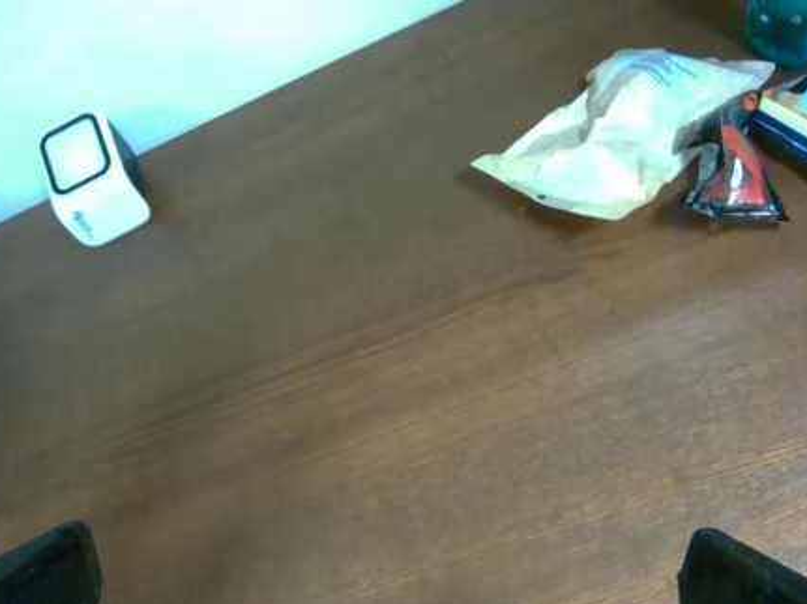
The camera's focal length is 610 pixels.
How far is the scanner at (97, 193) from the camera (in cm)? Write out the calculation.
True size ≈ 13.9 cm
Endpoints: (69, 121), (115, 238)
Apparent size = sqrt((115 - 69)^2 + (238 - 121)^2) = 126 px
Depth = focal length * true size / apparent size = 610 * 13.9 / 126 = 67.3 cm
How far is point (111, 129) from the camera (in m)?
0.68
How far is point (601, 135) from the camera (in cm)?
50.7
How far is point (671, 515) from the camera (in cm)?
38.1
